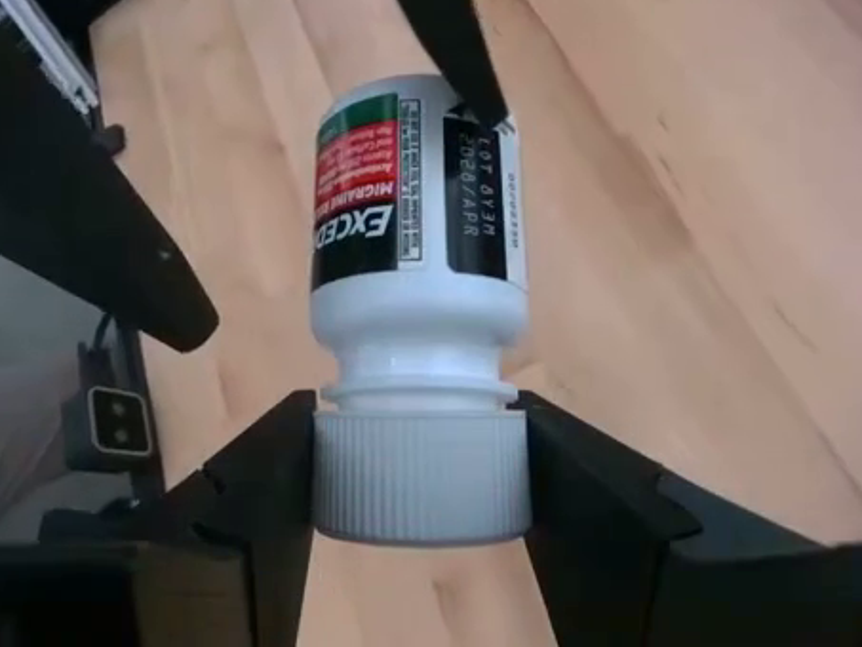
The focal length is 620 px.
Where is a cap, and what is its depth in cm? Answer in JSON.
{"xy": [423, 472], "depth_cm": 8.1}
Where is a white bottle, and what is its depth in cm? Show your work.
Position in the image: (417, 265)
Endpoints: (418, 76), (422, 544)
Size in pixels = sqrt((422 - 418)^2 + (544 - 76)^2) = 468 px
Actual size: about 6.7 cm
Depth = focal length * actual size / size in pixels = 620 * 6.7 / 468 = 8.9 cm
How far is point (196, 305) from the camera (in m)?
0.110
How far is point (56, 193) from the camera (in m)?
0.099
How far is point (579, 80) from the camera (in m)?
0.351
